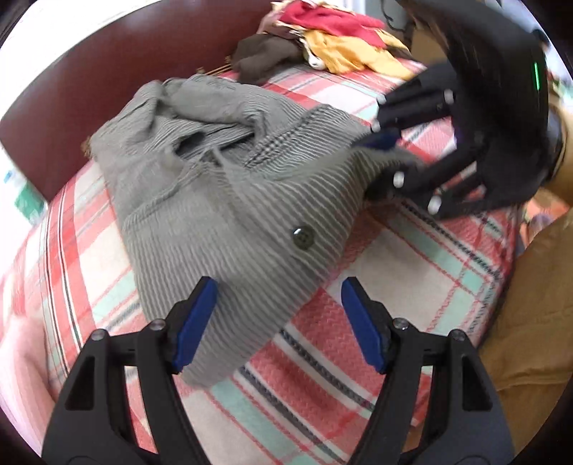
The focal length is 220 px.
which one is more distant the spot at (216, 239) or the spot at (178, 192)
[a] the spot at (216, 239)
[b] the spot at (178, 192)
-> b
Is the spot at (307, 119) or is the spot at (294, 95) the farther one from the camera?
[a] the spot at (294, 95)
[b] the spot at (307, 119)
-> a
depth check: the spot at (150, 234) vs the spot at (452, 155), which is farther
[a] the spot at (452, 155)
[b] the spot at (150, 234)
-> b
